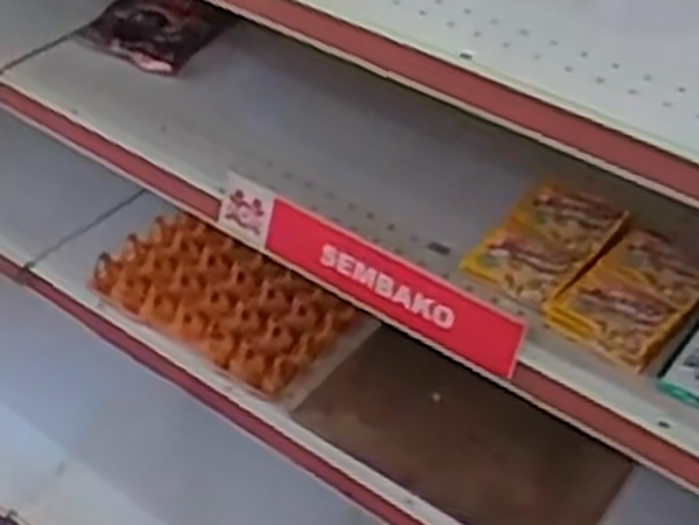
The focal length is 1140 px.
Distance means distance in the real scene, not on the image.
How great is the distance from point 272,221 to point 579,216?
281 mm

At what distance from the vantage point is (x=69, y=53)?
1.211 metres

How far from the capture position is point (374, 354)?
49.85 inches

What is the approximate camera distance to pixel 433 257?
100.5 centimetres

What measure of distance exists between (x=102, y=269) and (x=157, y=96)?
0.260 meters

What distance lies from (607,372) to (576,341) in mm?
36

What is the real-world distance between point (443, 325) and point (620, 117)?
25.9cm

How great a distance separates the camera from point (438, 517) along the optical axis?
1.132m

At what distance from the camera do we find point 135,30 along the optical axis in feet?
4.000

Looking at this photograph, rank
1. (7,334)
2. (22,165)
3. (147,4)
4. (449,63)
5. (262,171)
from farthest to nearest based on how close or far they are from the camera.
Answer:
1. (7,334)
2. (22,165)
3. (147,4)
4. (262,171)
5. (449,63)

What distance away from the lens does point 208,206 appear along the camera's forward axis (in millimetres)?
1071

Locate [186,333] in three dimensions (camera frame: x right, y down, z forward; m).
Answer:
(-0.185, 0.080, 1.289)

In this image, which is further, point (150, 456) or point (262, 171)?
point (150, 456)

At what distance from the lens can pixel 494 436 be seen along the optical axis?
1241 millimetres

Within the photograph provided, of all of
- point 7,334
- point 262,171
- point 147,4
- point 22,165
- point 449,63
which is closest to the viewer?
point 449,63

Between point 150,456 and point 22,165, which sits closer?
point 22,165

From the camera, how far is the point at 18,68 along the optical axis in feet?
3.862

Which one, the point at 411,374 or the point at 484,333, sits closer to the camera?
the point at 484,333

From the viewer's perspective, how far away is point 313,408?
1.228 m

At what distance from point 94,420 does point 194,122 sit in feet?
2.211

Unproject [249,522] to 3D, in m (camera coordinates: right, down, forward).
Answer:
(-0.146, 0.376, 1.663)

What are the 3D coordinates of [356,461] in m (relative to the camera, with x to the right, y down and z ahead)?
(0.006, 0.205, 1.188)

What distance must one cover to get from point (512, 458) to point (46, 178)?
0.640 m
